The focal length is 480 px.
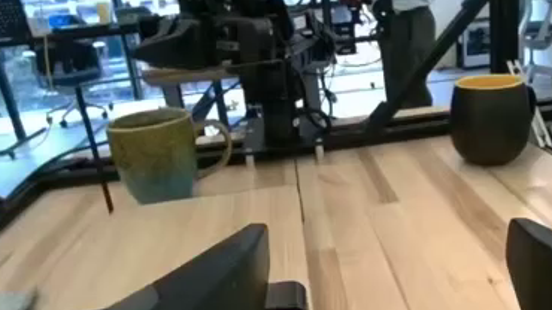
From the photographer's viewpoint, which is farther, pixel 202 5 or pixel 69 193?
pixel 69 193

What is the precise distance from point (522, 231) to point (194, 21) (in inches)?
20.90

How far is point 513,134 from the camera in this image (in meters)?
0.60

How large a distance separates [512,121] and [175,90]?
1.69 meters

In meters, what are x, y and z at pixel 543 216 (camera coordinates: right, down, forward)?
(0.285, 0.066, 0.480)

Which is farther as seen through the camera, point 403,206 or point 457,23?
point 457,23

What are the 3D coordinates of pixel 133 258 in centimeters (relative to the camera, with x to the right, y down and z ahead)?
(-11.7, 8.6, 42.0)

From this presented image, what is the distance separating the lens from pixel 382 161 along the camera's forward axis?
2.300 ft

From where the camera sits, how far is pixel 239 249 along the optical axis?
0.297ft

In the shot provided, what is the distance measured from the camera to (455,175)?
62.1cm

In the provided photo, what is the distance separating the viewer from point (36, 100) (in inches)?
170.99

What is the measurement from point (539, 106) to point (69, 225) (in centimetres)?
74.5

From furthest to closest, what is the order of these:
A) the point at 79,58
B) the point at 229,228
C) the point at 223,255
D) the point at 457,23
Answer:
the point at 79,58, the point at 457,23, the point at 229,228, the point at 223,255

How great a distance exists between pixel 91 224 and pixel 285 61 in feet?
1.09

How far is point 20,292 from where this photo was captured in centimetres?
48.9

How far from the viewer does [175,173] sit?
61.6 cm

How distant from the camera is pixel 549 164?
608mm

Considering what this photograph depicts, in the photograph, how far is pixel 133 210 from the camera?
0.52 metres

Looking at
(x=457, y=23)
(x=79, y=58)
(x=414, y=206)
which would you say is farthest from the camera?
(x=79, y=58)

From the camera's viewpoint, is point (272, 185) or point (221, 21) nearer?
point (221, 21)

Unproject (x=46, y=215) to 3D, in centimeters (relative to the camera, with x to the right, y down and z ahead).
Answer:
(-29.9, 8.0, 68.0)

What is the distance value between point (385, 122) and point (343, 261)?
0.39 m

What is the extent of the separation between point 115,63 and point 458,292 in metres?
3.98
